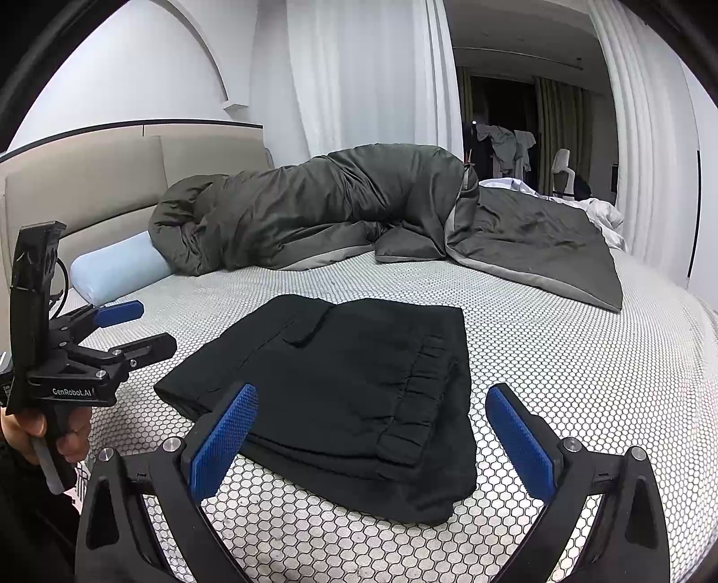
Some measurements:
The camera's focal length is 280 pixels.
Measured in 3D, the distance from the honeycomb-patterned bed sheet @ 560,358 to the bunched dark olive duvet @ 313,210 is 704 mm.
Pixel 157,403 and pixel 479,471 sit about 342 mm from each other.
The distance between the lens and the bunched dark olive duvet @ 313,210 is 743 mm.
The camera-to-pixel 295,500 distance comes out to 157 mm.
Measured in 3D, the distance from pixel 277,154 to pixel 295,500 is 2370 mm.
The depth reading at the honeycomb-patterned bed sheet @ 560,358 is 294 mm.
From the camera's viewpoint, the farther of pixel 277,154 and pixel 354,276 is pixel 277,154.
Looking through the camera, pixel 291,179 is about 725 mm away.
